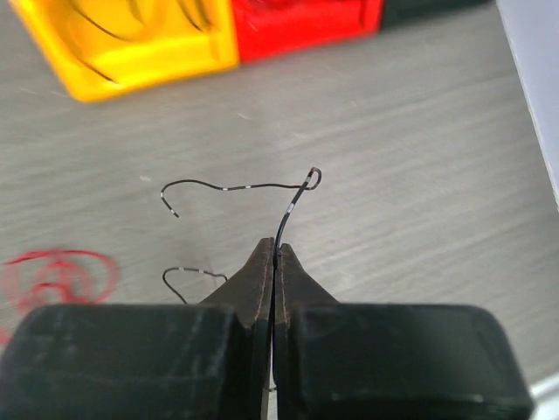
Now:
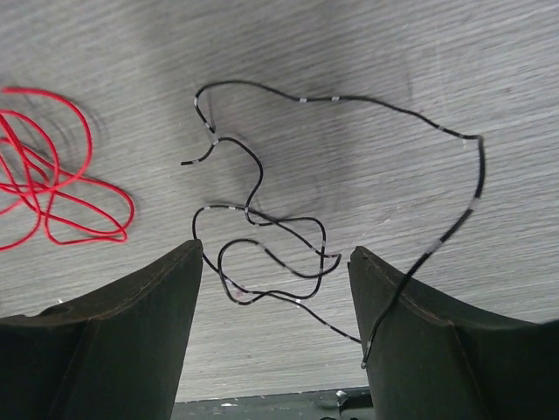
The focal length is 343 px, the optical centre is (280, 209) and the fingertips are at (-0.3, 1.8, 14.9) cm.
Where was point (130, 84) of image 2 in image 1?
[140, 246]
